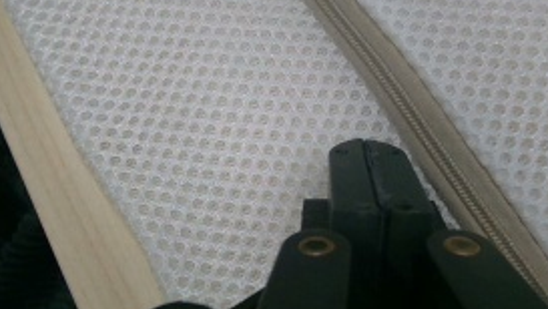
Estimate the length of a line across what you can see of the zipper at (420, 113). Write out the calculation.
Physical span ≈ 1.2 cm
Edge pixels: (398, 129), (436, 102)
Apparent span = √((436 − 398)² + (129 − 102)²) = 47 px
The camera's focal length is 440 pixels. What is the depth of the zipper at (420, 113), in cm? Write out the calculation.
Depth = focal length × physical span ÷ apparent span = 440 × 1.2 ÷ 47 = 11.2 cm
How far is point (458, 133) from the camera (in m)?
0.114
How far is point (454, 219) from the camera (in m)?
0.111
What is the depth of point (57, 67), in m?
0.130
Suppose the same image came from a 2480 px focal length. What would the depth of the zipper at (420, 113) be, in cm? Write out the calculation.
Depth = focal length × physical span ÷ apparent span = 2480 × 1.2 ÷ 47 = 63.3 cm
